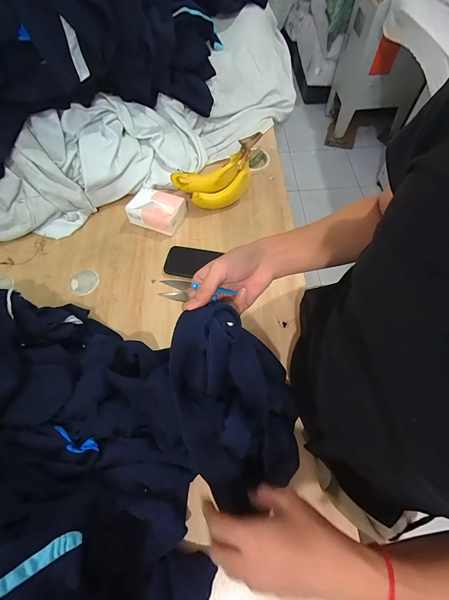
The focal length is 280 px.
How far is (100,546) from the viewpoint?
0.360 metres

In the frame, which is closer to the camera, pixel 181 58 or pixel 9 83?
pixel 9 83

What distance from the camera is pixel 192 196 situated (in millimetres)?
686

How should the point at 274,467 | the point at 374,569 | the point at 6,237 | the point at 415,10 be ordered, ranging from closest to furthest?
the point at 374,569
the point at 274,467
the point at 6,237
the point at 415,10

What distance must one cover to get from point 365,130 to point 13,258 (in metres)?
2.345

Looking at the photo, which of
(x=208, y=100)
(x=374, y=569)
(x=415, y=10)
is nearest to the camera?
(x=374, y=569)

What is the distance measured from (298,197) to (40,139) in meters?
1.586

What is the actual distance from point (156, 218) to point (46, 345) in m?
0.358

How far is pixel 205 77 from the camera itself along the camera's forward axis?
0.824m

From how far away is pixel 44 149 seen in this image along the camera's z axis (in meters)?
0.659

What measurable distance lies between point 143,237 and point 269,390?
1.602 feet

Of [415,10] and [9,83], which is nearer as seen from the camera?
[9,83]

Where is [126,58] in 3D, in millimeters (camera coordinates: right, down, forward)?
(-218, -536, 618)

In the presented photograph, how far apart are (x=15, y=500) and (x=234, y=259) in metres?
0.444

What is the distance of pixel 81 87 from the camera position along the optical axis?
60.5 centimetres

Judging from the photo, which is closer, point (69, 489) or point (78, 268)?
point (69, 489)

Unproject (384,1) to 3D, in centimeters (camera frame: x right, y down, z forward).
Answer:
(83.9, -156.4, 146.0)

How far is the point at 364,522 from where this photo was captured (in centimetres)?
40.8

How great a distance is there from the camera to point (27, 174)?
648 millimetres

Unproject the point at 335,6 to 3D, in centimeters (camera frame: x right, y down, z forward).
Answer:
(69.2, -182.9, 173.2)

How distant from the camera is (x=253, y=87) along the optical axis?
0.903 meters

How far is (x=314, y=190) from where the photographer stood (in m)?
1.933

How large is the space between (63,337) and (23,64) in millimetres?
528
